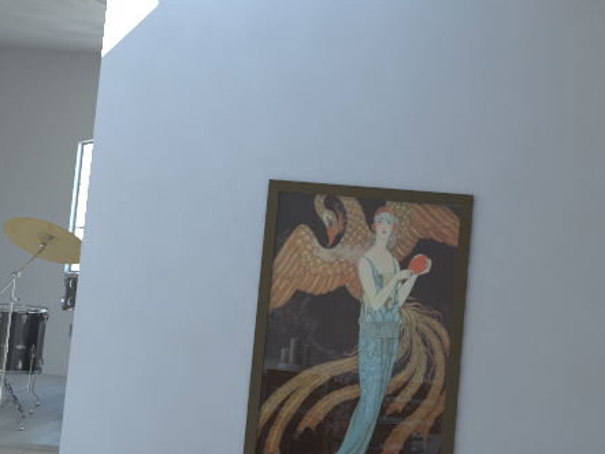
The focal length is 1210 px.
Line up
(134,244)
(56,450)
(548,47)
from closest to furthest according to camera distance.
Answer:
(548,47), (134,244), (56,450)

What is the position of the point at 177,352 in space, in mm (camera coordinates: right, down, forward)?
(-441, 443, 4444)

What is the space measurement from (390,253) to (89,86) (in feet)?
24.8

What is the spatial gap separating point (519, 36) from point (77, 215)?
777cm

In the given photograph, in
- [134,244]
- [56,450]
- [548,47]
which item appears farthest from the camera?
[56,450]

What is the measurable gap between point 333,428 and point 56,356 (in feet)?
24.3

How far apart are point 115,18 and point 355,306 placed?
4.54ft

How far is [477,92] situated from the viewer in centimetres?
426

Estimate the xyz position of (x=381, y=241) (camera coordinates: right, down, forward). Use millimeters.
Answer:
(279, 51, 4307)

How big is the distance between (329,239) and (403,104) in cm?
55

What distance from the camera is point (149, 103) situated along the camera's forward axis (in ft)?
14.7

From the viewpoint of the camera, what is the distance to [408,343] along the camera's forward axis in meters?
4.28

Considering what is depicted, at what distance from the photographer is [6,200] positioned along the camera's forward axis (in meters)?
11.5

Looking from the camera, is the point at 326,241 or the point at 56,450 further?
the point at 56,450

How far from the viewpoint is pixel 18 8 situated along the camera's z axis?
30.6 ft

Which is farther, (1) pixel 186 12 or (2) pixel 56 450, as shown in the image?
(2) pixel 56 450

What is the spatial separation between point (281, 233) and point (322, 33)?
736mm

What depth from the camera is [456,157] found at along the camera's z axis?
4267mm

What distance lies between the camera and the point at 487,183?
424cm

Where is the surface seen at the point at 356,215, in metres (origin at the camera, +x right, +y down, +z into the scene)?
(0.19, -0.04, 4.33)

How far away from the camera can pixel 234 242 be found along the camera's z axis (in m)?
4.42

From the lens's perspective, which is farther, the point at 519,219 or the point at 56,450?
the point at 56,450

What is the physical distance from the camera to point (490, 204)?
13.9 feet
